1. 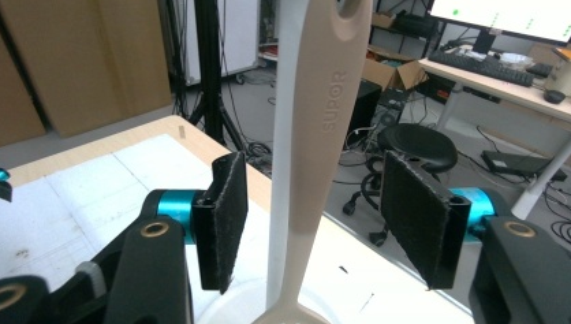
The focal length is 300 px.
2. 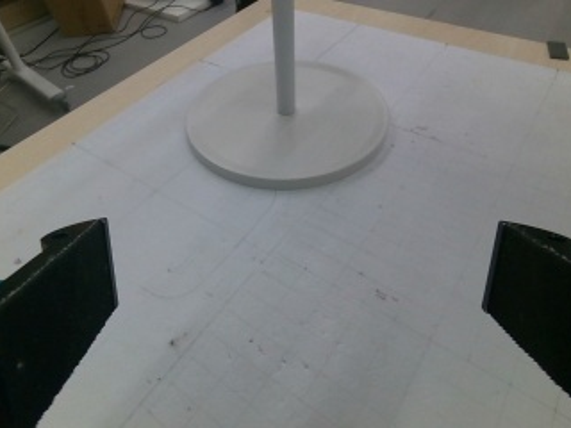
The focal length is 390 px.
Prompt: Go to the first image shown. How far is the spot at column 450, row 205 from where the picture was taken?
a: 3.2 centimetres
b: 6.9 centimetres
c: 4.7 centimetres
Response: b

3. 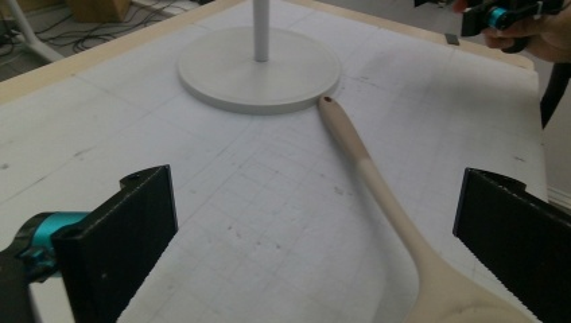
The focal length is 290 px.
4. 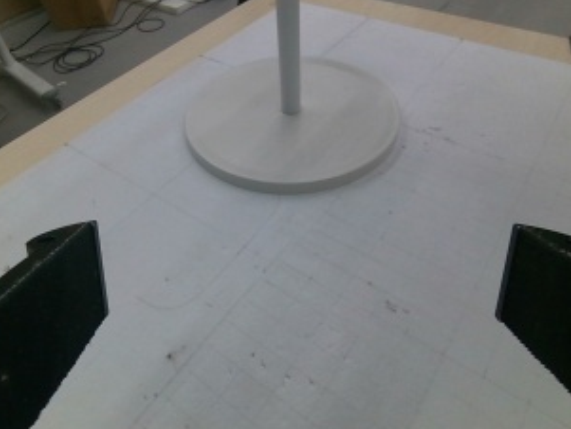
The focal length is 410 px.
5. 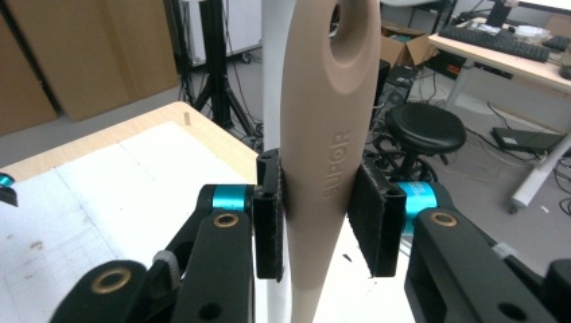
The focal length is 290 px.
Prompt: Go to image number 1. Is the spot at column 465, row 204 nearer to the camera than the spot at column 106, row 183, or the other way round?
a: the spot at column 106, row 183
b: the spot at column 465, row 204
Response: b

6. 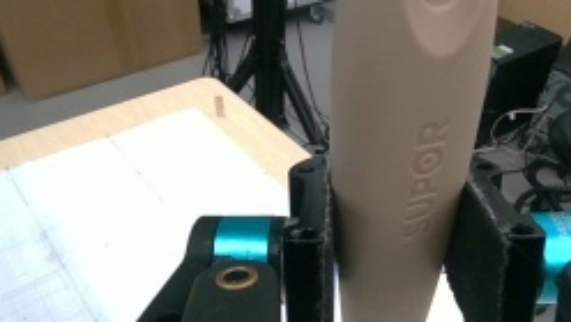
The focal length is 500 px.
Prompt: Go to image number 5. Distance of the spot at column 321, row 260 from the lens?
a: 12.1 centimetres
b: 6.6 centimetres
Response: a

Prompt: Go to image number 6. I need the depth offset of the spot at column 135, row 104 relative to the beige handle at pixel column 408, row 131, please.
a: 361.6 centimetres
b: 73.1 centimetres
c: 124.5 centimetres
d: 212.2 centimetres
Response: b

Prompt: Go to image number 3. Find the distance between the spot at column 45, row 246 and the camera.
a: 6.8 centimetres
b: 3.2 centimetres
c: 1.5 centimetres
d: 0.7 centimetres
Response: a

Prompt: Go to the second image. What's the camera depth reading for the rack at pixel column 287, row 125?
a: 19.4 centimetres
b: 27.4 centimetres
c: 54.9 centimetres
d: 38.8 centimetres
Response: d

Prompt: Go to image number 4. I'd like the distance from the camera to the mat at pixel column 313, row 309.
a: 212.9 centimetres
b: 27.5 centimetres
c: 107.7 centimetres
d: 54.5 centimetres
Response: b

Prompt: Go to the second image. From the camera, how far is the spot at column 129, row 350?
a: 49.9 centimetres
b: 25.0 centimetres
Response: b

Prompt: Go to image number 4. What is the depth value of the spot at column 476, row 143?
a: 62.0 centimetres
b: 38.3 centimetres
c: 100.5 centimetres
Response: b

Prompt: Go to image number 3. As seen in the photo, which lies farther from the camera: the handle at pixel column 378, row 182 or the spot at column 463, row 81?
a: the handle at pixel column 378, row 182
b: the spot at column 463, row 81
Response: b

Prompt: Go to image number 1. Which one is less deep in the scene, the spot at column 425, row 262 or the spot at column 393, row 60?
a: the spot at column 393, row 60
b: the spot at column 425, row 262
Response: b

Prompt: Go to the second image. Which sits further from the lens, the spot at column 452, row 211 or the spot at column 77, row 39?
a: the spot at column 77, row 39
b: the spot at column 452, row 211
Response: a

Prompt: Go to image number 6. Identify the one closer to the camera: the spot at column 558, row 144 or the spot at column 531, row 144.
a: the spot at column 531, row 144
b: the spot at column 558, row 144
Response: b

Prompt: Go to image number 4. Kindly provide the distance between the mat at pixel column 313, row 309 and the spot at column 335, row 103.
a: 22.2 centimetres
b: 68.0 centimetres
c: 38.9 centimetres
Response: a

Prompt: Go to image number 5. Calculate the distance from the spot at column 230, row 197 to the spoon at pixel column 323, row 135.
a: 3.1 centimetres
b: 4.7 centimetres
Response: a

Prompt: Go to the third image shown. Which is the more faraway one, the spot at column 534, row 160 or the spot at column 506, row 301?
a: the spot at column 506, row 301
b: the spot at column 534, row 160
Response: b

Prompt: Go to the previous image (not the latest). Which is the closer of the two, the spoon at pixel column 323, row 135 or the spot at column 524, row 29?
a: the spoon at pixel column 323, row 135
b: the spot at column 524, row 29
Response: a

